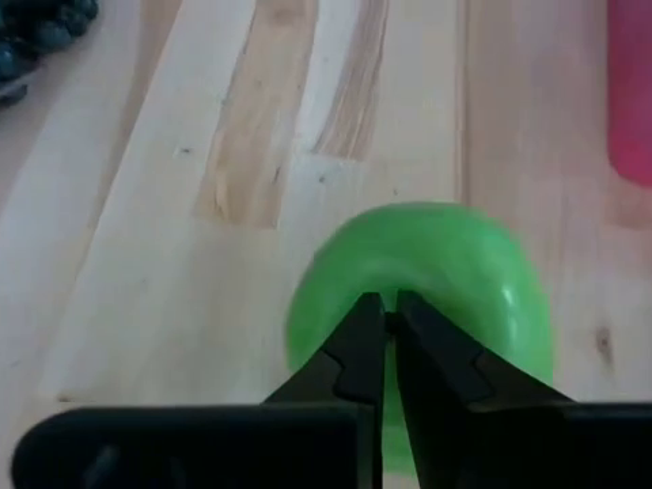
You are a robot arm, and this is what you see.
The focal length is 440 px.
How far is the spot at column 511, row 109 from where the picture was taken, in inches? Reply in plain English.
Depth: 10.4 in.
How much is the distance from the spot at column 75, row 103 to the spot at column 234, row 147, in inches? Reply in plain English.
roughly 3.6 in
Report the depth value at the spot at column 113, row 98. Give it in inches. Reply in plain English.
Approximately 10.0 in.
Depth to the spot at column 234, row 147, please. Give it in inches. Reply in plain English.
Its depth is about 9.6 in.
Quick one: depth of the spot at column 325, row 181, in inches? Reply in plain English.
9.4 in.
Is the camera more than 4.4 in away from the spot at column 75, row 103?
Yes.
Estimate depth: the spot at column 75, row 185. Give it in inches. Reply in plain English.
That's 9.1 in.
